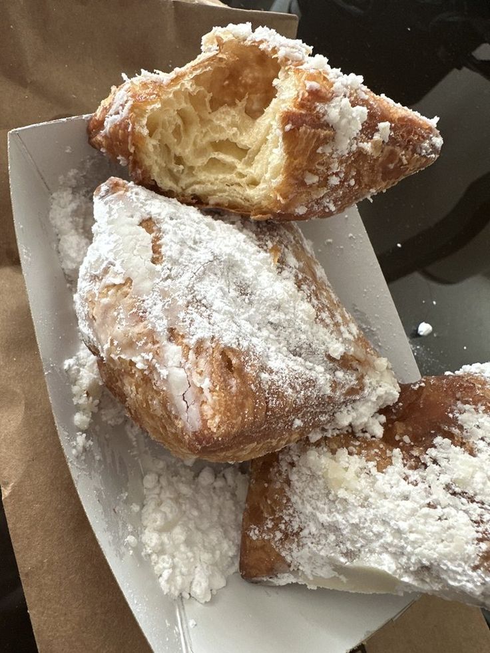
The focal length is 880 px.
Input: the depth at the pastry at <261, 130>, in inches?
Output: 10.1 in
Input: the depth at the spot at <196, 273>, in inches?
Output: 9.8 in
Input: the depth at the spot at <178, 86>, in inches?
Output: 10.1 in
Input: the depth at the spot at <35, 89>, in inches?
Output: 11.9 in
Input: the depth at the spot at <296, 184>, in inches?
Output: 10.1 in
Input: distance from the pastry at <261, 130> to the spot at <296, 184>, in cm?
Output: 1.9 cm
